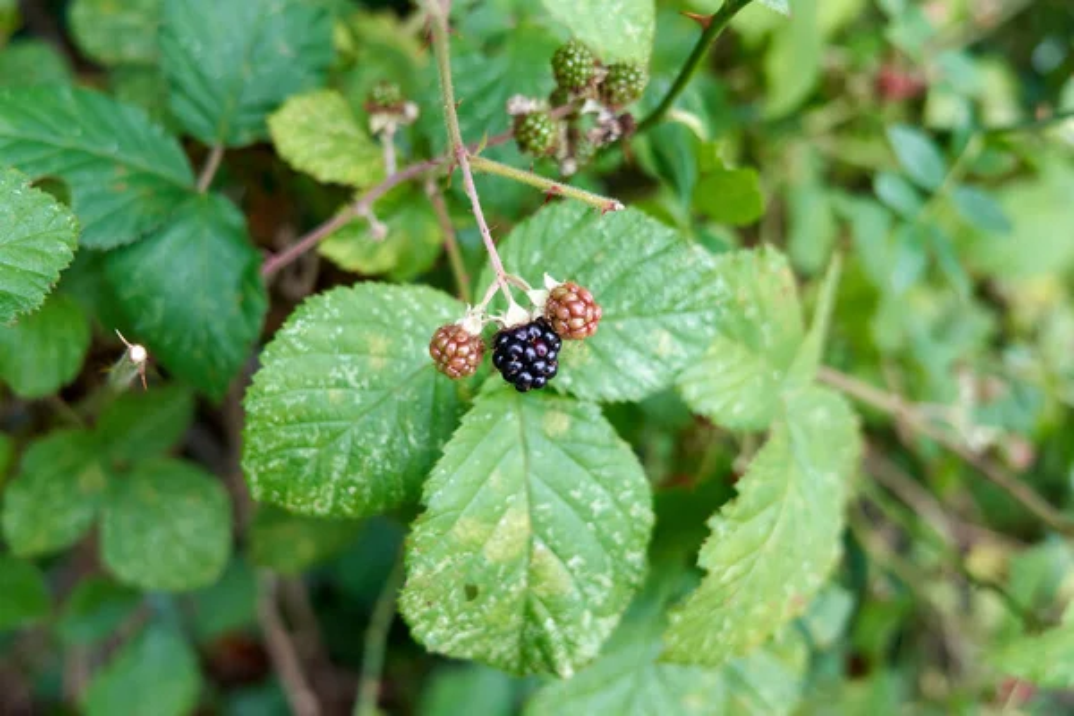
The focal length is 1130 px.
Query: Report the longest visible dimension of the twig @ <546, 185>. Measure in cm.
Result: 3.6
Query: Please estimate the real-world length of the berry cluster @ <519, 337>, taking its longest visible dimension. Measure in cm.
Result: 3.9
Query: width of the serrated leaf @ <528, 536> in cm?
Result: 5.6
